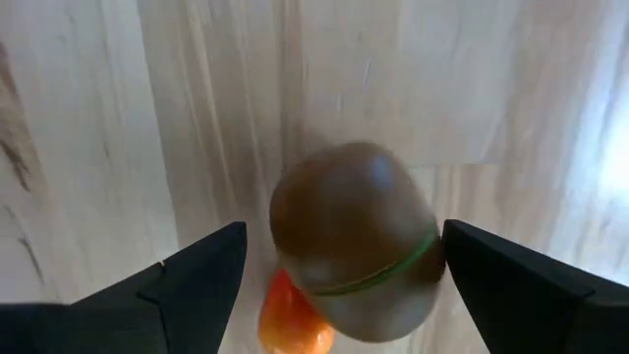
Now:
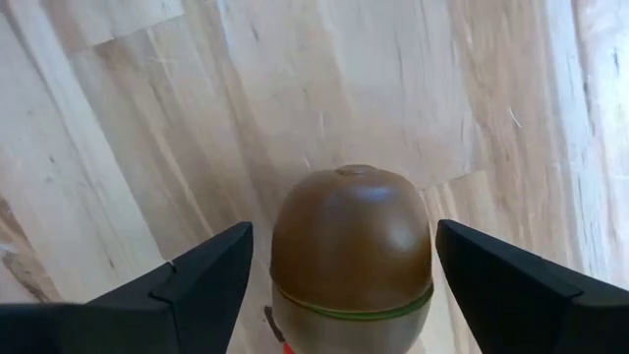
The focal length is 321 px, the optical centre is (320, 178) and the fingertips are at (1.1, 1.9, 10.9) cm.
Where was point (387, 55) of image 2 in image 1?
[449, 25]
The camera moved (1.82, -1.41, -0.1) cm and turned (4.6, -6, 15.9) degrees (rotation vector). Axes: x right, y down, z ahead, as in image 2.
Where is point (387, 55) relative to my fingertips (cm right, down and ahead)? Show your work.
In image 1: (449, 25)
Lens distortion: small
Corrected for the turn = (449, 25) rotated by (-4.6, 6, -15.9) degrees = (439, 16)
Shift in x = 439 - 387 = 52 px
Pixels from centre = 439 - 320 = 119 px
Depth = (focal length · move right - pixels from centre · move ahead) / shift = (321 · 1.82 - 119 · (-0.1)) / 52 = (584.22 - (-11.9)) / 52 = 596.12 / 52 = 11.5 cm
Right of the camera = (x - centre x) · depth / focal length = (387 - 320) · 11.5 / 321 = 2.4 cm
Down from the camera = (y - centre y) · depth / focal length = (55 - 178) · 11.5 / 321 = -4.4 cm
From the fingertips = (right, down, depth) - fingertips = (2.4, -4.4, 11.5) - (1.1, 1.9, 10.9) = (1.3, -6.3, 0.6) cm
If I closed now, would that point be between the fingertips? no
